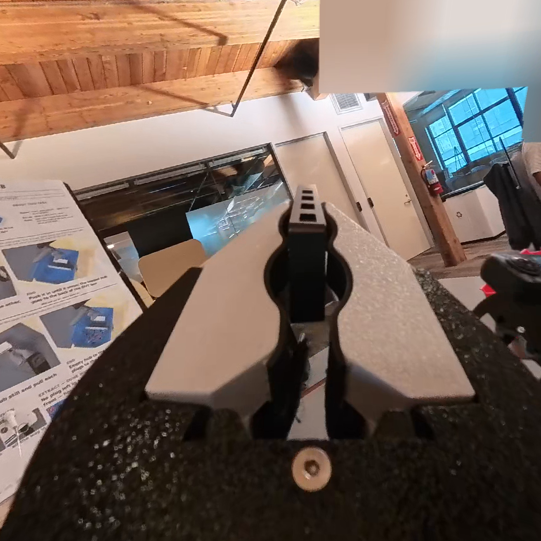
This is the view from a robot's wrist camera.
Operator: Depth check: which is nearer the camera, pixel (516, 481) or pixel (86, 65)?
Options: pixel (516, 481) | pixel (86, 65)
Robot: pixel (516, 481)
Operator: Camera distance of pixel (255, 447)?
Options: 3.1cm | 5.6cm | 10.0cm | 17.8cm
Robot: 5.6cm
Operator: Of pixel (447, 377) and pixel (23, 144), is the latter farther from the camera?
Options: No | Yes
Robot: Yes
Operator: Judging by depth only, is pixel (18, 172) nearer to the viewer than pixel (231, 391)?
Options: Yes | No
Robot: No
